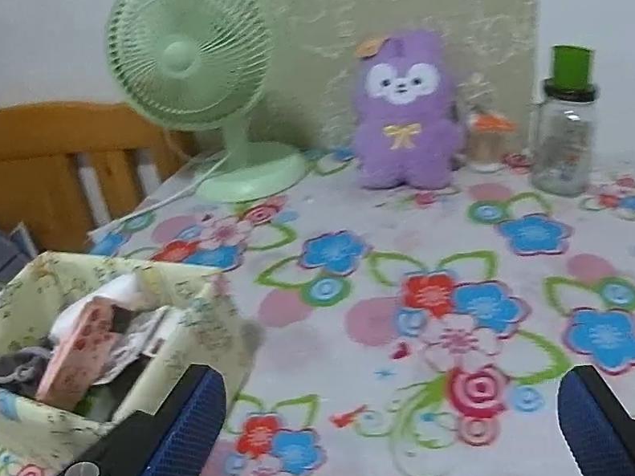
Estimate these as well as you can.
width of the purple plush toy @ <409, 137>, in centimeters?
Around 12.5 centimeters
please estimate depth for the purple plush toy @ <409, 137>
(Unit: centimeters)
Around 60.9 centimeters
